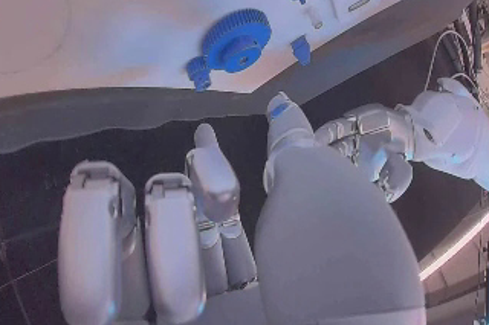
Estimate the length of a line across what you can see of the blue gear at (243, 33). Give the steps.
True span ≈ 5.9 cm
Edge pixels: (210, 67), (264, 13)
Span in pixels = sqrt((264 - 210)^2 + (67 - 13)^2) = 76 px
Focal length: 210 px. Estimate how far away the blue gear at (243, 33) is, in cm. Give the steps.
Depth = focal length * true span / span in pixels = 210 * 5.9 / 76 = 16.3 cm
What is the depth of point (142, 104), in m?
0.204
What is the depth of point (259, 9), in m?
0.151
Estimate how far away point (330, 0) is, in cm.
16.9
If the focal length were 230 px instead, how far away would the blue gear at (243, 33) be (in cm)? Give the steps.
Depth = focal length * true span / span in pixels = 230 * 5.9 / 76 = 17.9 cm
